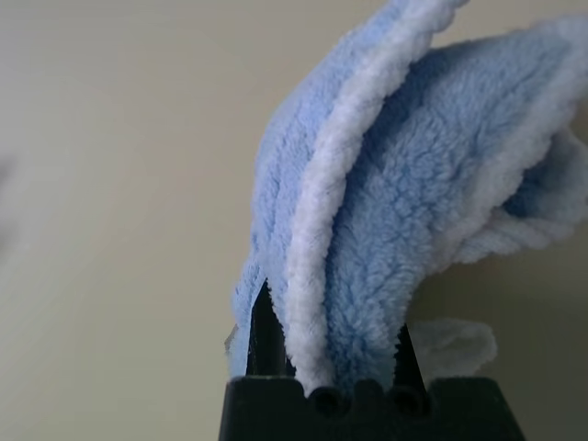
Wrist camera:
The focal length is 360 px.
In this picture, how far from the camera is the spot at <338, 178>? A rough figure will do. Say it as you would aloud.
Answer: Eight centimetres.
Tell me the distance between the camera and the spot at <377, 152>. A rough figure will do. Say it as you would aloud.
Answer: Nine centimetres.
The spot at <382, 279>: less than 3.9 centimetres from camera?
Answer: No.
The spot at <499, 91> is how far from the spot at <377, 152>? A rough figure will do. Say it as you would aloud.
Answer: Three centimetres.
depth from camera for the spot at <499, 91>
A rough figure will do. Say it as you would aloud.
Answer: Eight centimetres.
